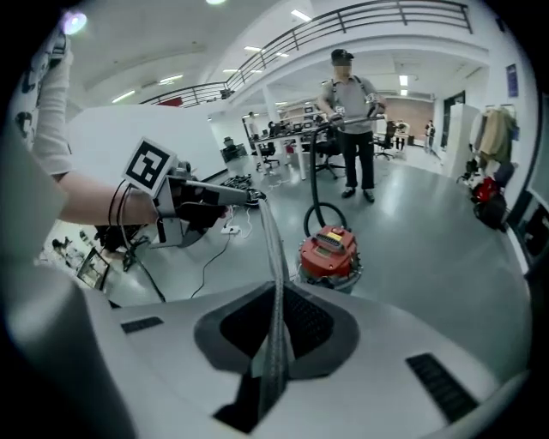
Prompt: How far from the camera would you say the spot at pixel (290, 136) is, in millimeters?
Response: roughly 1808 millimeters

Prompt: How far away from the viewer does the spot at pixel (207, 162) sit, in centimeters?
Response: roughly 419.5 centimeters

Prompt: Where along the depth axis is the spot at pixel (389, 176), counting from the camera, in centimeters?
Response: roughly 178.0 centimeters

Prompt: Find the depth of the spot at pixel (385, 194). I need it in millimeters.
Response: roughly 1416 millimeters

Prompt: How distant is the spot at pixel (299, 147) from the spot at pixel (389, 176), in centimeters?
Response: roughly 164.6 centimeters

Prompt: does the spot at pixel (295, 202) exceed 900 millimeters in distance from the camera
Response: yep

